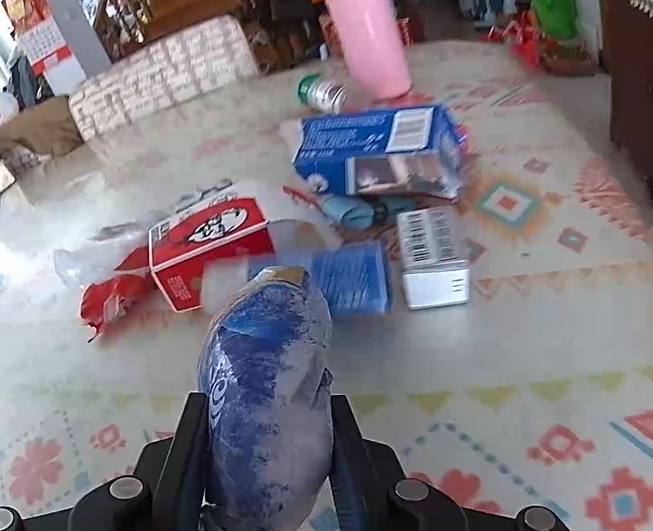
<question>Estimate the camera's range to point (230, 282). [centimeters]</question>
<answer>Somewhere near 23.5 cm.</answer>
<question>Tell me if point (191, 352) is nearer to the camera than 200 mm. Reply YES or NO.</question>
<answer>NO</answer>
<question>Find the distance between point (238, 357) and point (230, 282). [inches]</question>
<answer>Just about 5.1 in.</answer>
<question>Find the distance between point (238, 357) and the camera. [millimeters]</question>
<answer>It's 108 mm away.</answer>
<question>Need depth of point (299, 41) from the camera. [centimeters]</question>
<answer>About 261.8 cm.</answer>
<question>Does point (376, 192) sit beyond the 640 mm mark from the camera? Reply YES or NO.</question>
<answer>NO</answer>
